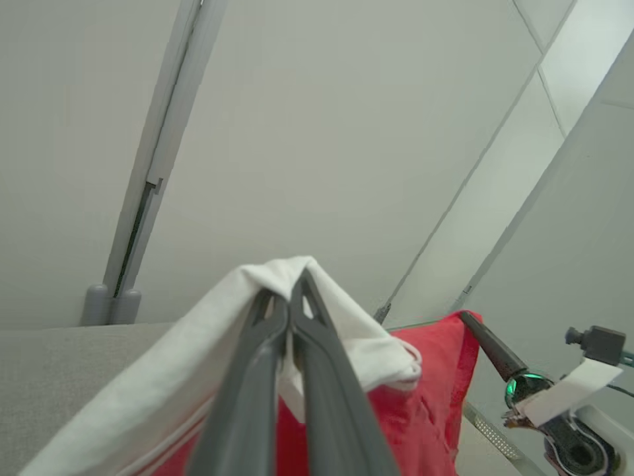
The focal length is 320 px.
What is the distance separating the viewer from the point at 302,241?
93.7 cm

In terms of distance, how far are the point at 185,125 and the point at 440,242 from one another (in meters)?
1.077

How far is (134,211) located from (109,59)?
26.8 centimetres

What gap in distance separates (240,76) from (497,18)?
874mm

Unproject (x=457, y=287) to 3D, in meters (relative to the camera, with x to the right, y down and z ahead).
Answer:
(0.562, 0.200, 1.305)

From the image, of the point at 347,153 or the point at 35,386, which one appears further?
the point at 347,153

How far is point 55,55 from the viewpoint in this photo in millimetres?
444

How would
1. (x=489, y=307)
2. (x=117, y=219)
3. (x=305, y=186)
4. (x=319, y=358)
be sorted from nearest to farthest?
1. (x=319, y=358)
2. (x=117, y=219)
3. (x=305, y=186)
4. (x=489, y=307)

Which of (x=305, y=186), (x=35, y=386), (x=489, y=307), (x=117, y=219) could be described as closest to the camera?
(x=35, y=386)

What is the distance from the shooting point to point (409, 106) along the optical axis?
3.131 feet

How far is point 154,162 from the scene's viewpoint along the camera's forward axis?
0.595 m

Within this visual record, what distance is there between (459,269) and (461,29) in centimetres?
81.7

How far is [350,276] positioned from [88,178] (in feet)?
2.802

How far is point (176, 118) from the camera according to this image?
586 mm

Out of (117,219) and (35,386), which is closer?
(35,386)

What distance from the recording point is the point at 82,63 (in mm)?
470

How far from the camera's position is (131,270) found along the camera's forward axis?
2.146ft

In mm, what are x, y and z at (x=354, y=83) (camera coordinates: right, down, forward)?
(90, -375, 800)

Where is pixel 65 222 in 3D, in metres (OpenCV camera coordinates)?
(-0.455, -0.029, 0.546)

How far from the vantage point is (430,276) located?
135.3 cm

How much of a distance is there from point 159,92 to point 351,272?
0.814 metres

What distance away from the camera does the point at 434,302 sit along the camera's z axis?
135.4 cm

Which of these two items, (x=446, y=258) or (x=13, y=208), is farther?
(x=446, y=258)
